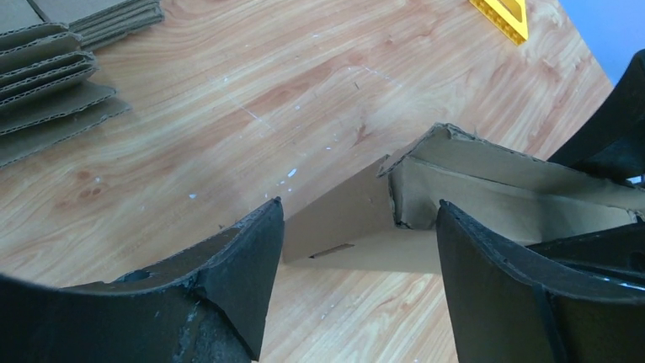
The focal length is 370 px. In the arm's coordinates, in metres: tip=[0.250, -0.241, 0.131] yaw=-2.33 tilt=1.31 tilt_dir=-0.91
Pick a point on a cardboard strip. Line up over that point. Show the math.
Cardboard strip: pixel (25, 141)
Where the gripper would land: (274, 247)
Gap right in the picture ≈ -0.130 m
Gap up in the picture ≈ 0.028 m
Picture right, in the arm's axes = (cos(yaw), sin(yaw)) = (cos(-2.33), sin(-2.33)) = (-0.688, -0.725)
Picture up, in the arm's axes = (-sin(yaw), cos(yaw)) = (0.725, -0.688)
Move = gap right × picture right + gap up × picture up = -0.130 × (-0.688, -0.725) + 0.028 × (0.725, -0.688) = (0.110, 0.075) m
Goal = tip + move = (0.250, -0.241) + (0.110, 0.075) = (0.360, -0.166) m
Distance to move = √(0.110² + 0.075²) = 0.133 m
Lined up to begin with (within 0.02 m)? 0.133 ≥ 0.02, so no
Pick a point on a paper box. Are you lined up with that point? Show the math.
Paper box: pixel (363, 228)
Where the gripper would land: (274, 247)
Gap right in the picture ≈ 0.009 m
Gap up in the picture ≈ -0.005 m (measured parallel to the ground, though from here the point appears above the landing spot)
Picture right, in the arm's axes = (cos(yaw), sin(yaw)) = (cos(-2.33), sin(-2.33)) = (-0.688, -0.725)
Picture up, in the arm's axes = (-sin(yaw), cos(yaw)) = (0.725, -0.688)
Move = gap right × picture right + gap up × picture up = 0.009 × (-0.688, -0.725) + (-0.005) × (0.725, -0.688) = (-0.010, -0.003) m
Goal = tip + move = (0.250, -0.241) + (-0.010, -0.003) = (0.240, -0.244) m
Distance to move = √((-0.010)² + (-0.003)²) = 0.010 m
Lined up (within 0.02 m)? 0.010 < 0.02, so yes
